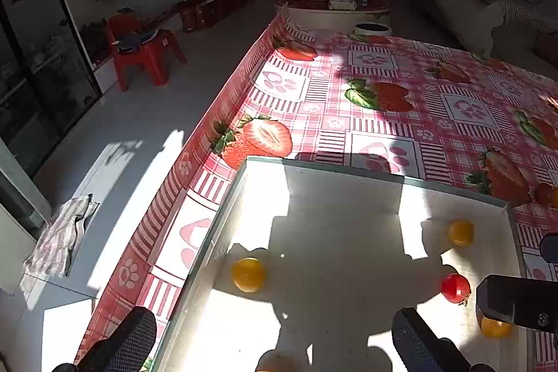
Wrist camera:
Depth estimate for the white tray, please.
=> 19.9 cm
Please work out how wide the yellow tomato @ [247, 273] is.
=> 2.1 cm
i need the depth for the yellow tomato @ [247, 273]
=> 18.2 cm
